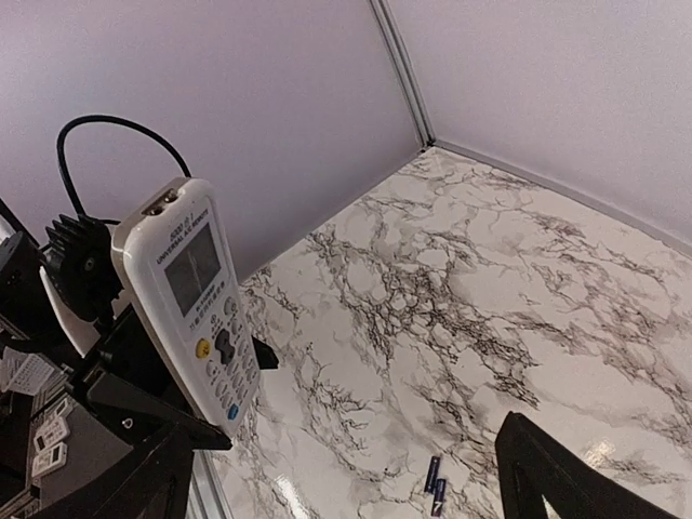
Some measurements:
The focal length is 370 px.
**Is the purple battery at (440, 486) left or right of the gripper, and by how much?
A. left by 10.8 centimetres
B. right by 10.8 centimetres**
B.

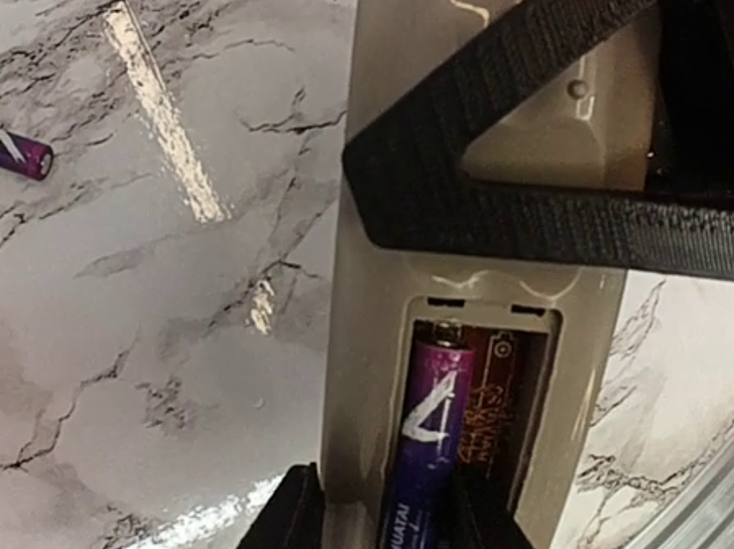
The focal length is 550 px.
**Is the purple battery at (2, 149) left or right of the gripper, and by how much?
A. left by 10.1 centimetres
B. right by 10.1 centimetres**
A.

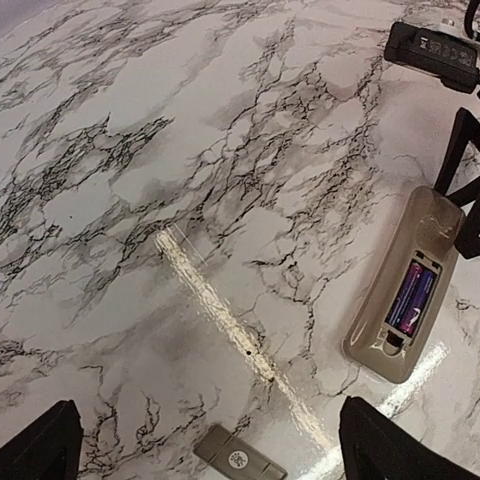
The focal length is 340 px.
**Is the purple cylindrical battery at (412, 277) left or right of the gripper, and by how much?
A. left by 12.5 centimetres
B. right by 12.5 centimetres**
B.

